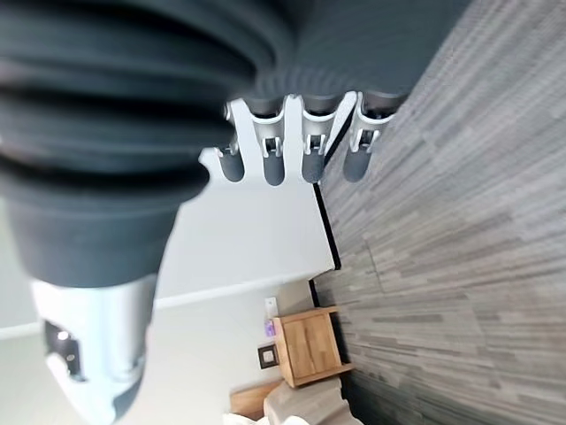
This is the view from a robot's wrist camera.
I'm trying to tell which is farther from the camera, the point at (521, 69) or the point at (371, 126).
That would be the point at (521, 69).
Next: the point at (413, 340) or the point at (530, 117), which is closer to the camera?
It looks like the point at (530, 117) is nearer.
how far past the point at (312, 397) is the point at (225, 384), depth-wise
Roughly 32.6 cm.
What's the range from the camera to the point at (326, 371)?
Estimated at 153.8 cm.
